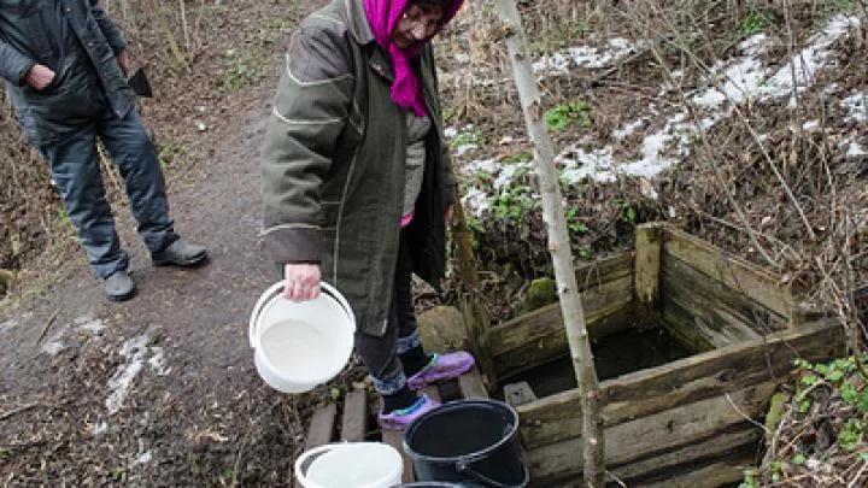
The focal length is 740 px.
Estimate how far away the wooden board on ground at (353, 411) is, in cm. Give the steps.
Edge pixels: (357, 388), (352, 441)
True span ~ 22.8 cm
Apparent span = sqrt((357 - 352)**2 + (441 - 388)**2) = 53 px
Depth = focal length * true span / apparent span = 740 * 22.8 / 53 = 318.3 cm
